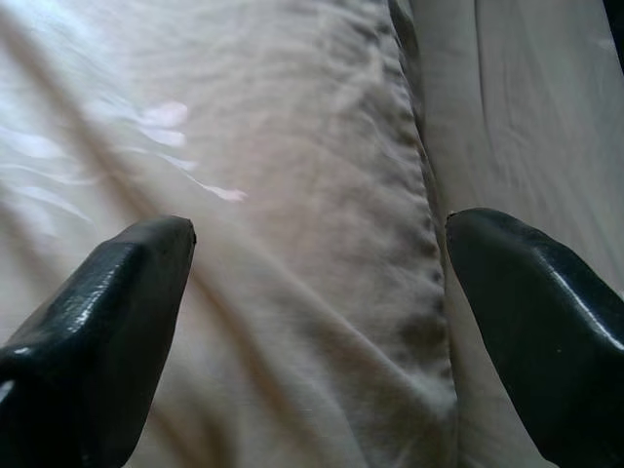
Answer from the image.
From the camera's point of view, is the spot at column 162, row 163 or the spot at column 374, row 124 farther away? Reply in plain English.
Probably the spot at column 374, row 124.
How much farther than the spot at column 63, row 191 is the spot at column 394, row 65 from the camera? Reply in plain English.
About 5.1 cm.
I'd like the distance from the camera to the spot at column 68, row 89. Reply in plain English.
Its depth is about 17.0 cm.
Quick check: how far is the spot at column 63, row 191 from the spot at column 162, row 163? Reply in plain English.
Somewhere around 4.0 cm.
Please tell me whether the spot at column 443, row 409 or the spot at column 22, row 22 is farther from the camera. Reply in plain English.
The spot at column 22, row 22 is the more distant one.
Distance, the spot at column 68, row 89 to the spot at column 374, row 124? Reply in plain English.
About 13.6 cm.
